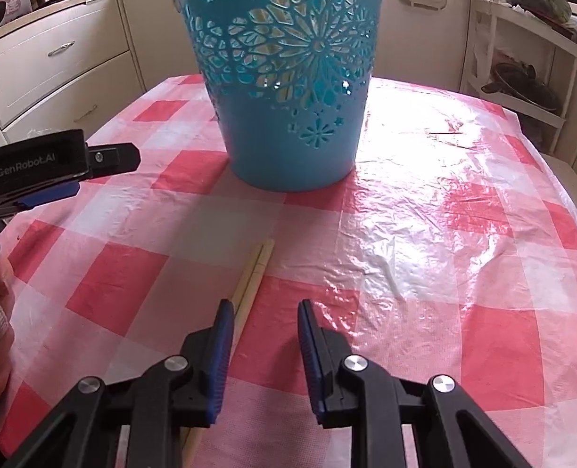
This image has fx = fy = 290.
The depth of the point at (265, 373) is 115 mm.
From the viewpoint of this photo, the point at (300, 134) is 161 mm away.
From the viewpoint of this photo, the point at (415, 294) is 137 mm away.
As the crow flies, the point at (168, 119) to the point at (289, 360) is 289 mm.
Going straight from the point at (265, 373) to the point at (415, 294) covers 83 mm.
The distance between the lens and the point at (68, 69) is 777 mm.
Relative to the camera, the point at (289, 360) sits at a depth of 119 mm.
